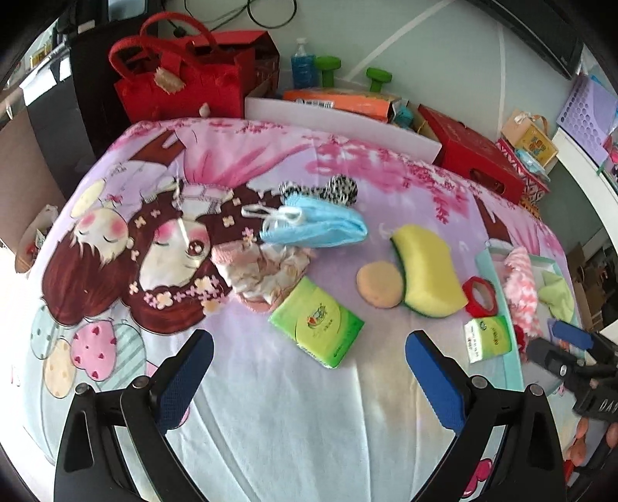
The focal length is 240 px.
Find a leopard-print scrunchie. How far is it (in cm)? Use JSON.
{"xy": [328, 187], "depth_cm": 23.6}
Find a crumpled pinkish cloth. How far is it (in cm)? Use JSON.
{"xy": [267, 270], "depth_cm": 18.6}
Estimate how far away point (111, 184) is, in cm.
22.0
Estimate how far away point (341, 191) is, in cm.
23.0
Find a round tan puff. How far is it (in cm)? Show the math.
Position in the image: (380, 285)
Opposite edges: (380, 260), (380, 308)
Size in pixels = 308 − 260 = 48 px
True size ≈ 4.7 cm
Depth = focal length × true size / size in pixels = 240 × 4.7 / 48 = 23.5 cm
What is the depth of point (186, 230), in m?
0.23
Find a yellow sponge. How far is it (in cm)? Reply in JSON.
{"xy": [429, 270], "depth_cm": 20.4}
